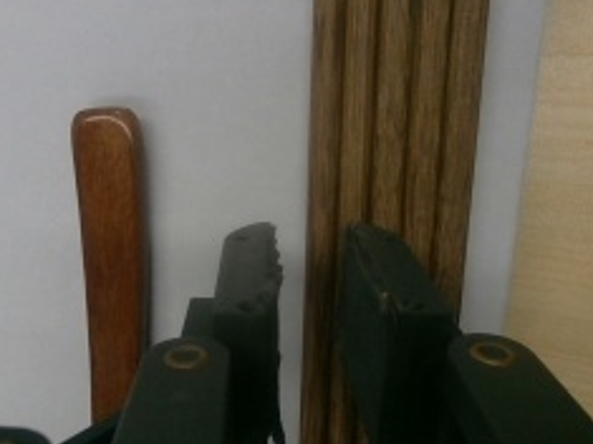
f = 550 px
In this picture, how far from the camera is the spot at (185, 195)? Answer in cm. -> 12.7cm
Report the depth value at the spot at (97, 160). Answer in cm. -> 12.0cm
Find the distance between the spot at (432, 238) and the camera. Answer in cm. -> 11.8cm
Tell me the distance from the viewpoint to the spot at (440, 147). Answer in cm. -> 11.7cm
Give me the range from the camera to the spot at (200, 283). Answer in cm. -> 12.7cm
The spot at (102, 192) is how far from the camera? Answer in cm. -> 12.0cm
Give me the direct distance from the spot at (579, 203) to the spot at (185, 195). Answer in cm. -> 9.5cm
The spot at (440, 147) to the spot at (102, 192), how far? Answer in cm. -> 7.4cm
